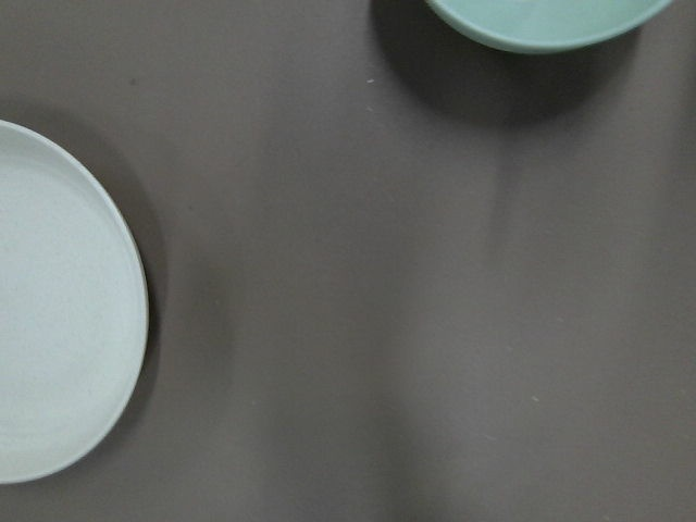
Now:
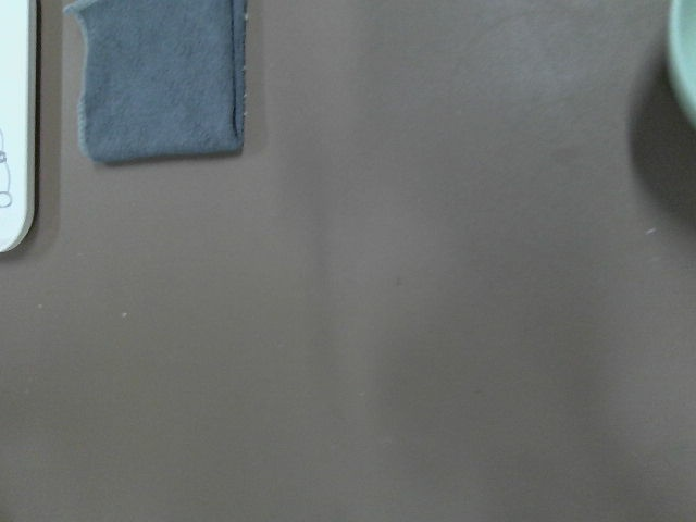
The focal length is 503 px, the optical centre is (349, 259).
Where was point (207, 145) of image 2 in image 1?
out of view
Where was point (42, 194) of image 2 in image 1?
out of view
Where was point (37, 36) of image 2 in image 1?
out of view
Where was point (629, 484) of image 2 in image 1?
[326, 330]
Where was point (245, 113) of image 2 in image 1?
out of view
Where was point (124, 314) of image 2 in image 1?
out of view
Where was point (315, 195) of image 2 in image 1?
out of view
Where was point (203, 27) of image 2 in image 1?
out of view
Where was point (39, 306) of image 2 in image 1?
out of view
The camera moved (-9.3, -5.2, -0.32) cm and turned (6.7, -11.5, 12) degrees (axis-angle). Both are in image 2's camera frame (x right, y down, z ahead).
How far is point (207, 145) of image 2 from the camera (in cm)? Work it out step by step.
In image 1: out of view, so can't triangulate
Depth by eye ~ 32.3 cm
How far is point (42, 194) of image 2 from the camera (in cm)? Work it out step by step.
In image 1: out of view, so can't triangulate
Depth by eye ~ 37.9 cm
